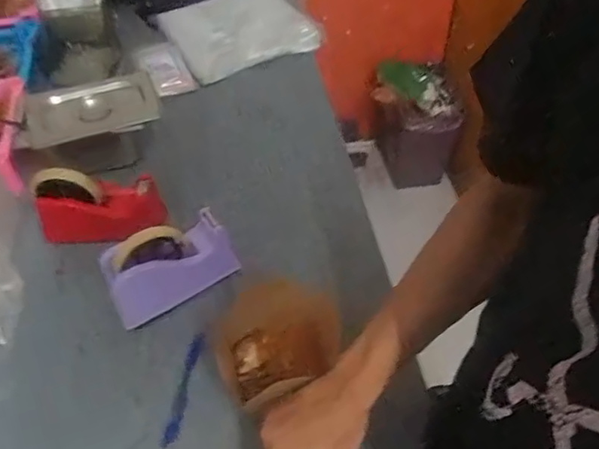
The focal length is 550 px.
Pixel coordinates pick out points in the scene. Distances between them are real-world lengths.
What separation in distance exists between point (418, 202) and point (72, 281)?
1.281 meters

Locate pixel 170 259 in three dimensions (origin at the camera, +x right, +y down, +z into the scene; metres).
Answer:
(-0.153, 0.042, 0.670)

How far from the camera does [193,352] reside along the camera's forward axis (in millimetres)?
644

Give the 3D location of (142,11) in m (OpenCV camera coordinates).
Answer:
(-0.312, -0.422, 1.116)

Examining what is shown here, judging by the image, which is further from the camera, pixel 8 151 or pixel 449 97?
pixel 449 97

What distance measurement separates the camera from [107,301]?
796mm

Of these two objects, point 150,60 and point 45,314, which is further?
point 150,60

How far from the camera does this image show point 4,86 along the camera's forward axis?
0.902m

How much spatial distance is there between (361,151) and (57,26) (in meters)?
1.093

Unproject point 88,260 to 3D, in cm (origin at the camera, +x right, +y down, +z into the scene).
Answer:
(-30.4, 5.2, 81.5)

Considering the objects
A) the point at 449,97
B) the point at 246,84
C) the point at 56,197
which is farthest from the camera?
the point at 449,97

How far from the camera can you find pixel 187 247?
67.9cm

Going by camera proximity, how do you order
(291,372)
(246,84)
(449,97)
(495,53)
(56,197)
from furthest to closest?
(449,97)
(246,84)
(56,197)
(291,372)
(495,53)

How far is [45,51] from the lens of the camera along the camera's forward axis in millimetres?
975

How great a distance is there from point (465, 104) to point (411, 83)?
0.178 m

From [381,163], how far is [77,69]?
1.097 meters

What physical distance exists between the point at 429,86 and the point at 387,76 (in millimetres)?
141

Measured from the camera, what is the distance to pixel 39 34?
0.960 metres

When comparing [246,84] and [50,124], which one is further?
[246,84]

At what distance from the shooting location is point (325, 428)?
1.601 feet

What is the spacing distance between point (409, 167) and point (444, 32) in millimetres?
452

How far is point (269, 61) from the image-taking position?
3.377ft

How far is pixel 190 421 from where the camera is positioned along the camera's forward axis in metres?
0.627
